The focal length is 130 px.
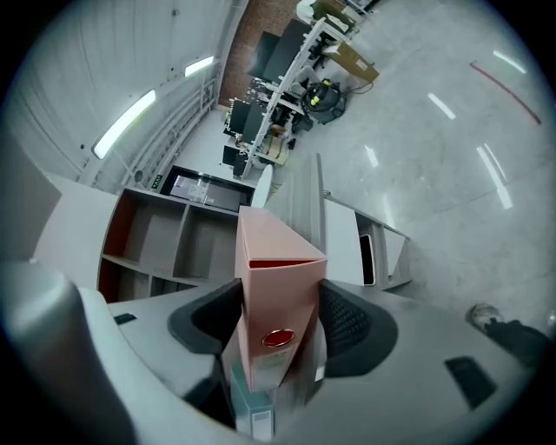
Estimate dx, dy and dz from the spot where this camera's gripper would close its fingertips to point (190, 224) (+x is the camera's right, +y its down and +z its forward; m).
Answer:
(-0.330, -0.029, 0.327)

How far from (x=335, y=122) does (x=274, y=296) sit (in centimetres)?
183.5

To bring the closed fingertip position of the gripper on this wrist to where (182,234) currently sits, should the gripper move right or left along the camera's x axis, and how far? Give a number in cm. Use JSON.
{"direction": "left", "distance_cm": 31.6}

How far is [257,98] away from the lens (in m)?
1.522

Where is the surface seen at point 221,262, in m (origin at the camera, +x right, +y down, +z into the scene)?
(-0.250, 0.186, 0.503)

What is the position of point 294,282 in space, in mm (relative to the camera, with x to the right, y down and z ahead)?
(9, 43, 81)

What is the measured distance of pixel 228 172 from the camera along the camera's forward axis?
11.352 ft

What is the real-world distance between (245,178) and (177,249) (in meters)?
3.554

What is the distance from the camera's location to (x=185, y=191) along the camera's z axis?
9.690ft

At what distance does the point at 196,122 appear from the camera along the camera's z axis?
3.097 m

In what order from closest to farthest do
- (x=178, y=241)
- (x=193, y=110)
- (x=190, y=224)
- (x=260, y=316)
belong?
1. (x=260, y=316)
2. (x=178, y=241)
3. (x=190, y=224)
4. (x=193, y=110)

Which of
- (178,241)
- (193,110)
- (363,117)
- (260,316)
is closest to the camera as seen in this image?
(260,316)

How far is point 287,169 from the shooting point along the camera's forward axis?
2520mm

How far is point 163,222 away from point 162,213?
4.3cm

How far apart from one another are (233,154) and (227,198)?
1.205 metres

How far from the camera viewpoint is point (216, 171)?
331.3cm

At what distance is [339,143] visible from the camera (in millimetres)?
1198

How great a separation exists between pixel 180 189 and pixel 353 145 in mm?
3799

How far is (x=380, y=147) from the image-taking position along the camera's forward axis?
75.8 cm

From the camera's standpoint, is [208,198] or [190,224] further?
[208,198]

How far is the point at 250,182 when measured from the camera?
11.969ft

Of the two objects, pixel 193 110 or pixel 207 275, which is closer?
pixel 207 275

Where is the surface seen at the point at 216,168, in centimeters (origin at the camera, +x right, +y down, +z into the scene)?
(-180.2, -140.8, 333.2)

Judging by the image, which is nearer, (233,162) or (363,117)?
(363,117)

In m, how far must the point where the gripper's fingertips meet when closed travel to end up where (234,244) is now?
0.487

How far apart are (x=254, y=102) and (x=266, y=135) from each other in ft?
2.981

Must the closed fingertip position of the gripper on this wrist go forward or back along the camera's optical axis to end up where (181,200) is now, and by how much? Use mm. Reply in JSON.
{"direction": "forward", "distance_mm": 277}
